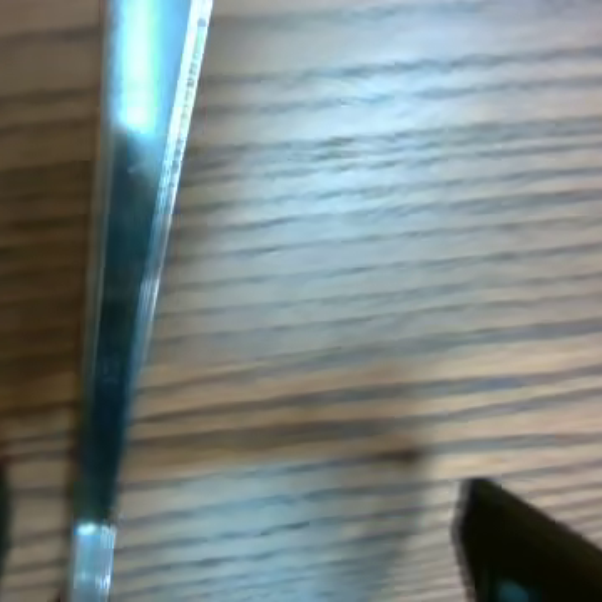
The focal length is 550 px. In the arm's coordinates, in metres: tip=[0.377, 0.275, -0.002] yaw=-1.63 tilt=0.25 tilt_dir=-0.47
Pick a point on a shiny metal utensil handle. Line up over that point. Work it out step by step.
Shiny metal utensil handle: pixel (131, 251)
Spot straight below the gripper: (226, 471)
Offset right in the image ≈ -0.017 m
Offset up in the image ≈ 0.042 m
Image right, in the arm's axes = (cos(yaw), sin(yaw)) = (cos(-1.63), sin(-1.63)) = (-0.059, -0.998)
Image up, in the arm's axes = (-sin(yaw), cos(yaw)) = (0.998, -0.059)
Move = offset right · image right + offset up · image up = -0.017 · (-0.059, -0.998) + 0.042 · (0.998, -0.059) = (0.043, 0.014) m
Goal = tip + move = (0.377, 0.275) + (0.043, 0.014) = (0.420, 0.289) m
Distance to move = √(0.043² + 0.014²) = 0.045 m
Lined up to begin with (within 0.02 m)? 0.045 ≥ 0.02, so no
